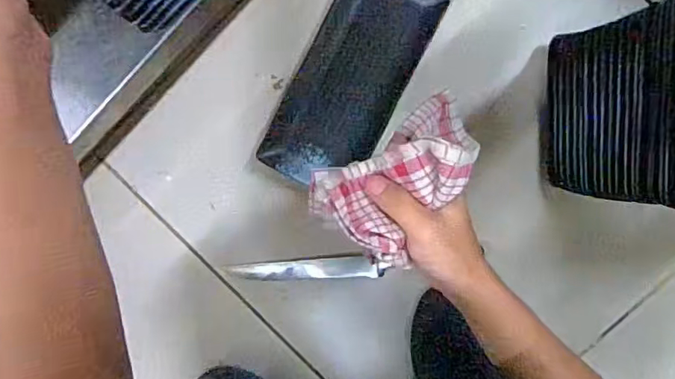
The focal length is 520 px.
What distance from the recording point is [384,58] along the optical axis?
0.57 meters

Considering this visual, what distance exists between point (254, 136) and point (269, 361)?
0.29 metres

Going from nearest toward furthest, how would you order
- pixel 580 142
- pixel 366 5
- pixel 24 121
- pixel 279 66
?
pixel 24 121, pixel 580 142, pixel 366 5, pixel 279 66

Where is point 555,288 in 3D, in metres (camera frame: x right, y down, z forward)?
(0.273, 0.124, 0.621)

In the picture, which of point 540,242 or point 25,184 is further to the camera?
point 540,242

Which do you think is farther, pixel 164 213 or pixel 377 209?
pixel 164 213

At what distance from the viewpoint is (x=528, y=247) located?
62.4 centimetres

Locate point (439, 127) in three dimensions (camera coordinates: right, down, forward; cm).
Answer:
(8.6, -5.2, 42.7)

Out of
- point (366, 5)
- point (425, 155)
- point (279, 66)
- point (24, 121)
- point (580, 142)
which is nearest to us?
point (24, 121)

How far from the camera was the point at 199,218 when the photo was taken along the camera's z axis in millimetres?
660

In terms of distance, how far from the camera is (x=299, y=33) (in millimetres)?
604

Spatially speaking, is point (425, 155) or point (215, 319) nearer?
point (425, 155)

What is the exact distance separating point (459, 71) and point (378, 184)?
279 mm

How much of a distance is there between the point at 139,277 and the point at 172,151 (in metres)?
0.16

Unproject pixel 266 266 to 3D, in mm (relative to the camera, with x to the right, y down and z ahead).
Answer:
(-87, 96, 656)

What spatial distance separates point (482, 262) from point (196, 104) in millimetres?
404

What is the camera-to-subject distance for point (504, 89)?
0.59 m

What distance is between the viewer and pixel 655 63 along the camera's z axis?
0.39 meters

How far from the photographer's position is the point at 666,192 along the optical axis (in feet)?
1.24

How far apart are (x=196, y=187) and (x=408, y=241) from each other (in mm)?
352

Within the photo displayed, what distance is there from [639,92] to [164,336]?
0.59m

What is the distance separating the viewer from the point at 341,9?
0.56 metres

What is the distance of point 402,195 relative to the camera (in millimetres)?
382
